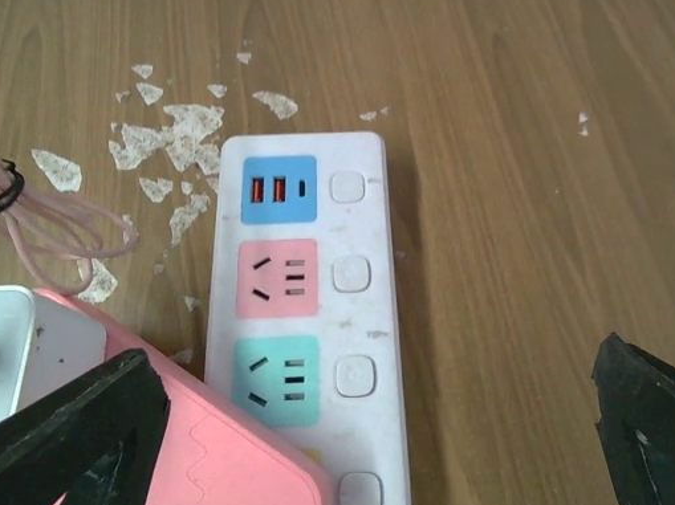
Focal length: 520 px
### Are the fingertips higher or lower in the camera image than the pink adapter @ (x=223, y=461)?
Higher

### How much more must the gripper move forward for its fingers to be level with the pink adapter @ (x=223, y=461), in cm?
3.8 cm

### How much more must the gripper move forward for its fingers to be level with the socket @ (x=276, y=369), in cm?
8.2 cm

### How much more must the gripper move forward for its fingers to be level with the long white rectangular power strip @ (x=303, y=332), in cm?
9.4 cm

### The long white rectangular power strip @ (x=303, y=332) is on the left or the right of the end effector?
Left

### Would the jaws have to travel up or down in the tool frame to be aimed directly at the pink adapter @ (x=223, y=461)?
Down

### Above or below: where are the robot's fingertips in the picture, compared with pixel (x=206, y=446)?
Above

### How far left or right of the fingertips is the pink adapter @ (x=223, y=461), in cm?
Left: 4.9 cm

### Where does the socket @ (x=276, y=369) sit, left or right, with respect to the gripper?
Left

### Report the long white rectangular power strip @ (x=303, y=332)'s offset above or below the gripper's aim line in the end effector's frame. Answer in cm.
Down: 7.0 cm

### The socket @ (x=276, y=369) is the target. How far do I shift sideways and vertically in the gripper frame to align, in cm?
Left: 4.0 cm and down: 7.9 cm

